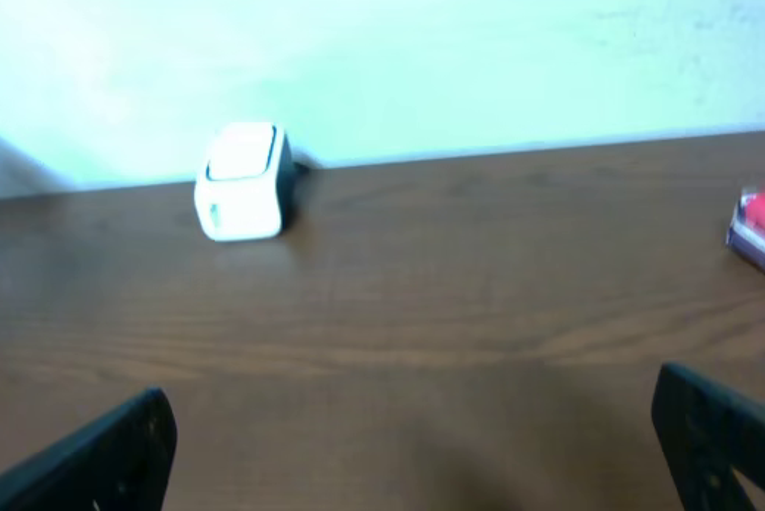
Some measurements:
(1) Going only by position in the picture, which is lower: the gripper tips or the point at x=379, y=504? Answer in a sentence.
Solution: The point at x=379, y=504 is lower in the picture.
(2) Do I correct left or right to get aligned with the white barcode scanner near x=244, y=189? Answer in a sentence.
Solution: That's left.
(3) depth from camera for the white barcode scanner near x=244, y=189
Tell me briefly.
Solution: Looks like 49.2 cm.
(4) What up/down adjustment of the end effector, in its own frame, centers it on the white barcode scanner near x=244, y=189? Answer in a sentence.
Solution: Shift 8.2 cm down.
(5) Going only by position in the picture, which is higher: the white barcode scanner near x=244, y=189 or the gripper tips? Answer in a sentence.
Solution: The white barcode scanner near x=244, y=189 is higher in the picture.
